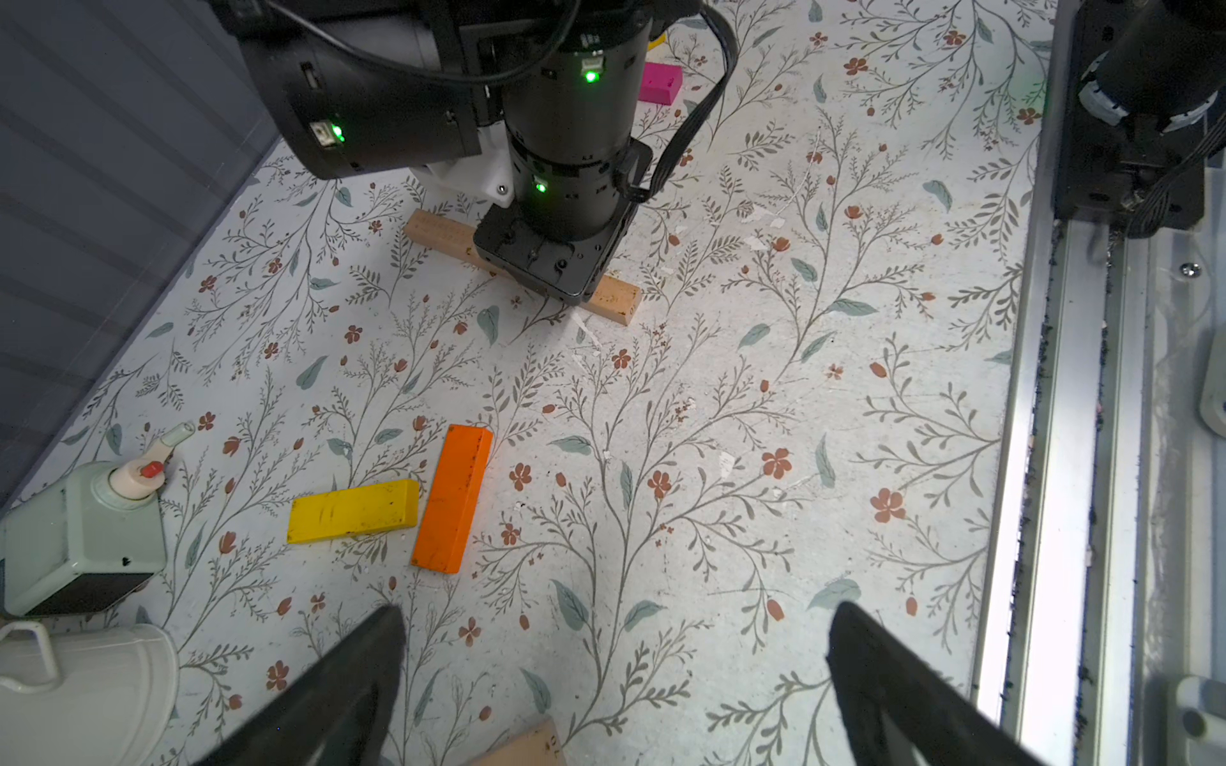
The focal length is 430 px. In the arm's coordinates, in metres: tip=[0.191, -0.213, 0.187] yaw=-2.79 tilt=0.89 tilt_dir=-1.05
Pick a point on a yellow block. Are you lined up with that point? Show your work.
Yellow block: pixel (364, 509)
Where the gripper would land if lowered straight down: (674, 594)
Error right in the picture ≈ -0.206 m
Error up in the picture ≈ 0.049 m
Picture right, in the arm's axes = (cos(yaw), sin(yaw)) = (cos(-2.79), sin(-2.79)) = (-0.939, -0.344)
Picture up, in the arm's axes = (-sin(yaw), cos(yaw)) = (0.344, -0.939)
Move = error right · picture right + error up · picture up = -0.206 · (-0.939, -0.344) + 0.049 · (0.344, -0.939) = (0.210, 0.025) m
New position = tip + move = (0.191, -0.213) + (0.210, 0.025) = (0.401, -0.188) m
Distance to move = √(0.210² + 0.025²) = 0.211 m
Lined up (within 0.02 m)? 0.211 ≥ 0.02, so no
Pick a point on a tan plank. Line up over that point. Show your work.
Tan plank: pixel (444, 235)
Where the gripper would land if lowered straight down: (674, 594)
Error right in the picture ≈ -0.175 m
Error up in the picture ≈ 0.258 m
Picture right, in the arm's axes = (cos(yaw), sin(yaw)) = (cos(-2.79), sin(-2.79)) = (-0.939, -0.344)
Picture up, in the arm's axes = (-sin(yaw), cos(yaw)) = (0.344, -0.939)
Move = error right · picture right + error up · picture up = -0.175 · (-0.939, -0.344) + 0.258 · (0.344, -0.939) = (0.253, -0.182) m
New position = tip + move = (0.191, -0.213) + (0.253, -0.182) = (0.444, -0.395) m
Distance to move = √(0.253² + (-0.182)²) = 0.312 m
Already lined up (within 0.02 m)? 0.312 ≥ 0.02, so no
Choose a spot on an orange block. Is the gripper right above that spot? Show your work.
Orange block: pixel (440, 546)
Where the gripper would land if lowered straight down: (674, 594)
Error right in the picture ≈ -0.145 m
Error up in the picture ≈ 0.026 m
Picture right, in the arm's axes = (cos(yaw), sin(yaw)) = (cos(-2.79), sin(-2.79)) = (-0.939, -0.344)
Picture up, in the arm's axes = (-sin(yaw), cos(yaw)) = (0.344, -0.939)
Move = error right · picture right + error up · picture up = -0.145 · (-0.939, -0.344) + 0.026 · (0.344, -0.939) = (0.145, 0.025) m
New position = tip + move = (0.191, -0.213) + (0.145, 0.025) = (0.336, -0.188) m
Distance to move = √(0.145² + 0.025²) = 0.147 m
Lined up (within 0.02 m)? 0.147 ≥ 0.02, so no
